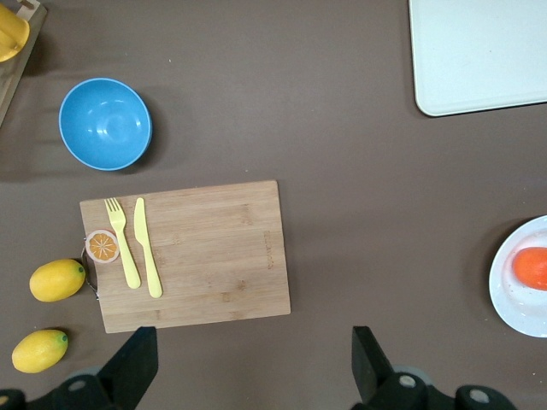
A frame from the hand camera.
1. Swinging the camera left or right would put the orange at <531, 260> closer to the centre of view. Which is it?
right
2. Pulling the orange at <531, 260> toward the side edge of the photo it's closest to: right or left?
right
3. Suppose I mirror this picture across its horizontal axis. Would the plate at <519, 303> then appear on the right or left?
right
